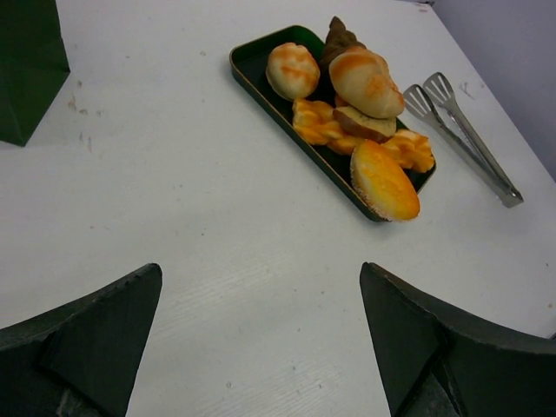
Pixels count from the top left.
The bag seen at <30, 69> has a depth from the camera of 29 cm.
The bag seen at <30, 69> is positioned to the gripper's left.
